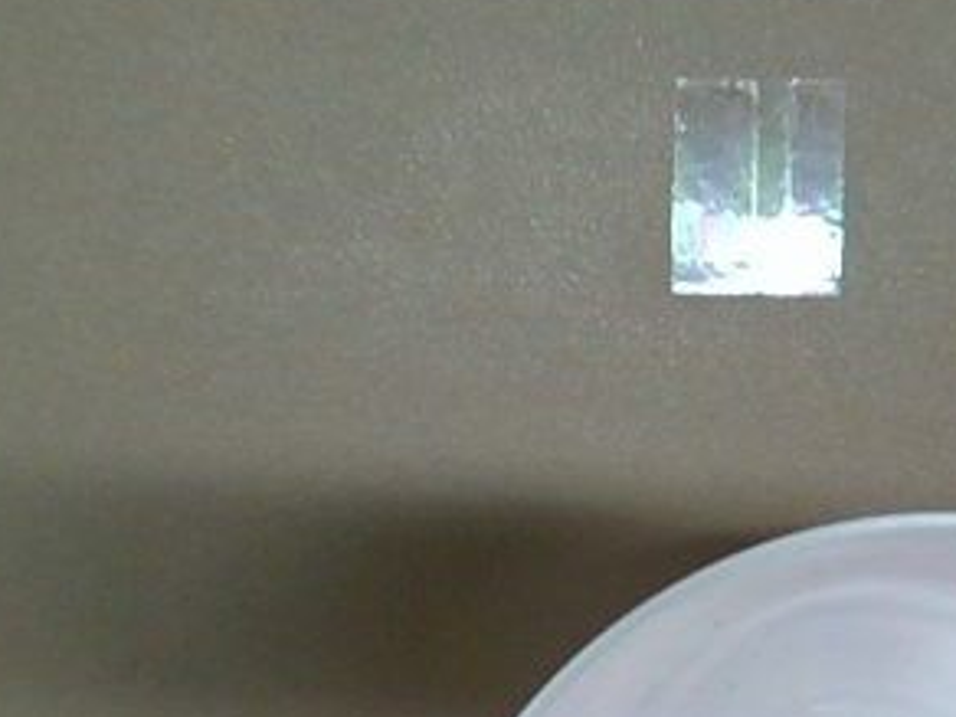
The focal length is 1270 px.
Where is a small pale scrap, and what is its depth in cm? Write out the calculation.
Location: (761, 142)
Opposite edges: (757, 80), (757, 296)
Apparent size = 296 - 80 = 216 px
Physical size ≈ 3.0 cm
Distance = focal length · physical size / apparent size = 1270 · 3.0 / 216 = 17.6 cm
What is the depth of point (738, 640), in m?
0.174
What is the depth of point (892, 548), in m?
0.149
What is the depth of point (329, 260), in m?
0.177
